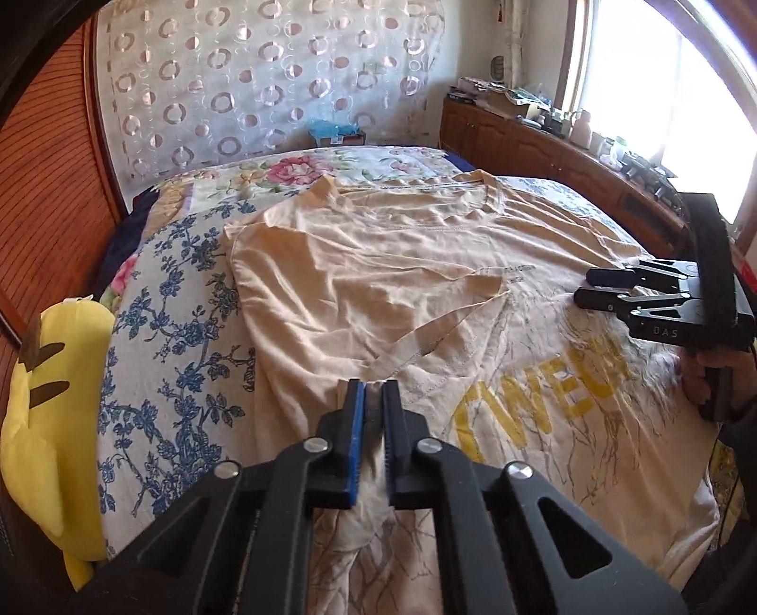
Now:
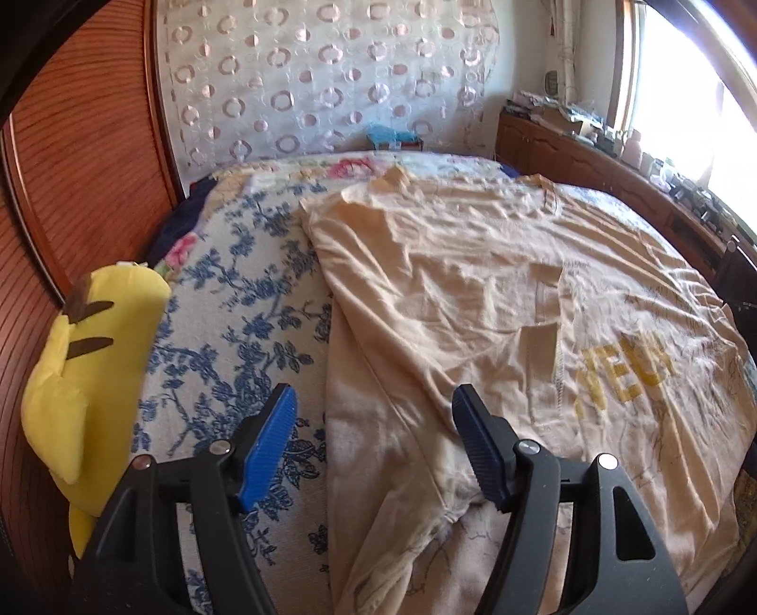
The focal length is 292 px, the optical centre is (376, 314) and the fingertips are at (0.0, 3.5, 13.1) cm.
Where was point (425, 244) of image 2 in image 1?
[351, 267]
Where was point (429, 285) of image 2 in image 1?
[354, 316]
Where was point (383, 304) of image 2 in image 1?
[302, 347]
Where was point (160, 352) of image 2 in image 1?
[107, 410]
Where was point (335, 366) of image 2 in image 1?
[261, 421]
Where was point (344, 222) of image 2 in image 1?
[265, 252]
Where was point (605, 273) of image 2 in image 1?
[552, 275]
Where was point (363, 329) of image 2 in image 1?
[280, 380]
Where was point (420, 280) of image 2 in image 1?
[345, 311]
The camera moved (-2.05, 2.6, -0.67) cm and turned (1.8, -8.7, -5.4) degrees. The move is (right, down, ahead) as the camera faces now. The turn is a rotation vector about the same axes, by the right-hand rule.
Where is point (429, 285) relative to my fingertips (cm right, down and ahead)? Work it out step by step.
Match in image 1: (354, 316)
Lens distortion: small
Without the rotation = (354, 316) rotated by (-1.8, 8.7, 5.4) degrees = (398, 325)
Shift in y = 325 - 285 = 40 px
Pixels from centre = 325 - 314 = 11 px
Depth = (focal length · move down - pixels from centre · move ahead) / shift = (292 · 2.6 - 11 · (-0.67)) / 40 = (759.2 - (-7.37)) / 40 = 766.57 / 40 = 19.2 cm
Right of the camera = (x - centre x) · depth / focal length = (429 - 376) · 19.2 / 292 = 3.5 cm
Down from the camera = (y - centre y) · depth / focal length = (285 - 314) · 19.2 / 292 = -1.9 cm
Offset = (right, down, depth) - fingertips = (3.5, -1.9, 19.2) - (0.0, 3.5, 13.1) = (3.5, -5.4, 6.1) cm
Between the fingers? no
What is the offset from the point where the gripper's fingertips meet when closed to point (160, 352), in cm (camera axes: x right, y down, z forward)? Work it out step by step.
Match in image 1: (107, 410)
Lens distortion: too large to triangulate
Estimated depth ≈ 15.1 cm
Right of the camera ≈ -14.1 cm
Down from the camera ≈ 2.5 cm
Offset = (right, down, depth) - fingertips = (-14.1, 2.5, 15.1) - (0.0, 3.5, 13.1) = (-14.1, -1.0, 2.0) cm
Between the fingers? no
